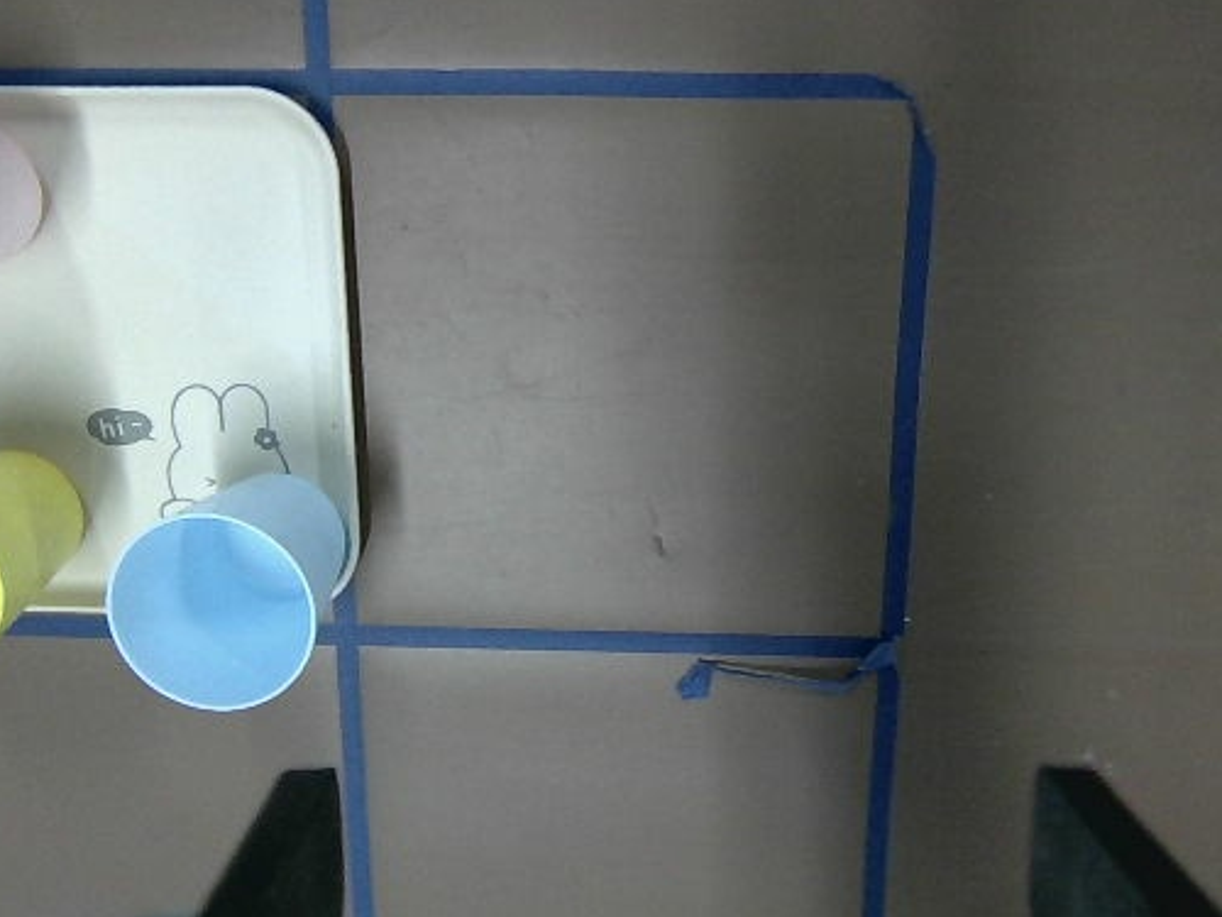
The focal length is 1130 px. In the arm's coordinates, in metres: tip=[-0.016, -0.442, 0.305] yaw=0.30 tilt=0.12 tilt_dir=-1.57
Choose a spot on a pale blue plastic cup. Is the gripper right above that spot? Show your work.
Pale blue plastic cup: pixel (221, 590)
Going straight down, the gripper lands at: (668, 352)
Error right in the picture: about -0.180 m
Error up in the picture: about -0.090 m
Picture right, in the arm's axes = (cos(yaw), sin(yaw)) = (cos(0.30), sin(0.30)) = (0.955, 0.296)
Picture up, in the arm's axes = (-sin(yaw), cos(yaw)) = (-0.296, 0.955)
Move = error right * picture right + error up * picture up = -0.180 * (0.955, 0.296) + (-0.090) * (-0.296, 0.955) = (-0.145, -0.139) m
New position = tip + move = (-0.016, -0.442) + (-0.145, -0.139) = (-0.161, -0.581) m
Length of the move = sqrt((-0.145)^2 + (-0.139)^2) = 0.201 m
Lined up (within 0.02 m)? 0.201 >= 0.02, so no
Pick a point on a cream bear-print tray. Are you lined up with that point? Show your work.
Cream bear-print tray: pixel (160, 346)
Going straight down, the gripper lands at: (668, 352)
Error right in the picture: about -0.210 m
Error up in the picture: about 0.003 m
Picture right, in the arm's axes = (cos(yaw), sin(yaw)) = (cos(0.30), sin(0.30)) = (0.955, 0.296)
Picture up, in the arm's axes = (-sin(yaw), cos(yaw)) = (-0.296, 0.955)
Move = error right * picture right + error up * picture up = -0.210 * (0.955, 0.296) + 0.003 * (-0.296, 0.955) = (-0.201, -0.059) m
New position = tip + move = (-0.016, -0.442) + (-0.201, -0.059) = (-0.217, -0.501) m
Length of the move = sqrt((-0.201)^2 + (-0.059)^2) = 0.209 m
Lined up (within 0.02 m)? 0.209 >= 0.02, so no
